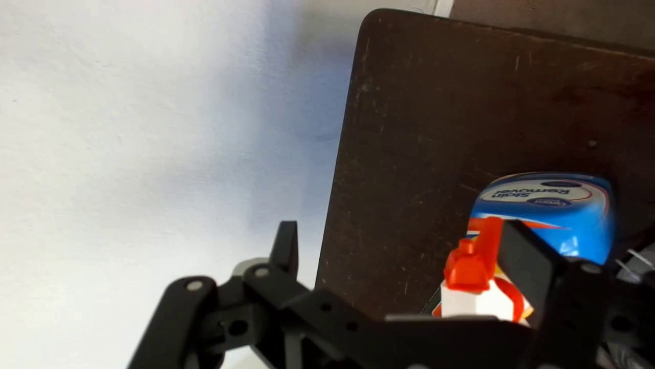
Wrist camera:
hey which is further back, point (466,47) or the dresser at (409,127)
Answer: My answer is the dresser at (409,127).
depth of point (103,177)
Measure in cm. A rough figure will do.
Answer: 58 centimeters.
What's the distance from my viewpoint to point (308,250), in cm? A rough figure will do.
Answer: Maybe 117 centimeters.
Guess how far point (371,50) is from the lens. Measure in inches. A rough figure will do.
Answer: Somewhere near 19 inches.
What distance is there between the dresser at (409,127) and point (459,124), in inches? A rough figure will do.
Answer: Roughly 3 inches.
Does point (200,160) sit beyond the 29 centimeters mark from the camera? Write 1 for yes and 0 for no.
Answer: 1
